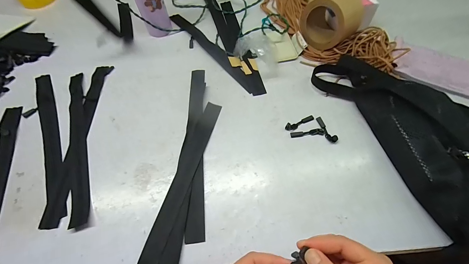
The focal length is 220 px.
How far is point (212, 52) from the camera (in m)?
0.544
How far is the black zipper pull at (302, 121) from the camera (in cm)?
42.9
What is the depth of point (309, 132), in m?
0.417
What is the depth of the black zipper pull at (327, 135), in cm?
41.8
